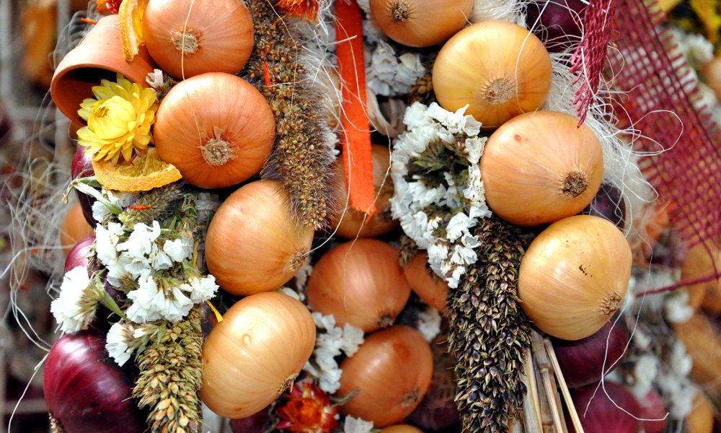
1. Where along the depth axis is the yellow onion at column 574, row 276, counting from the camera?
39.9 cm
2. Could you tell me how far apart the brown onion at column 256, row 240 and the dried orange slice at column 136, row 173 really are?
6.9 cm
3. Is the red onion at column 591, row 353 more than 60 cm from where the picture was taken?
no
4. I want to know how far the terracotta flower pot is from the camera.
42.1 cm
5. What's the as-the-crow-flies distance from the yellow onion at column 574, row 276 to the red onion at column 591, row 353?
5.7 cm
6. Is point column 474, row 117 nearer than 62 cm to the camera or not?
yes
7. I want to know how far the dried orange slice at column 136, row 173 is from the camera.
41.8 cm
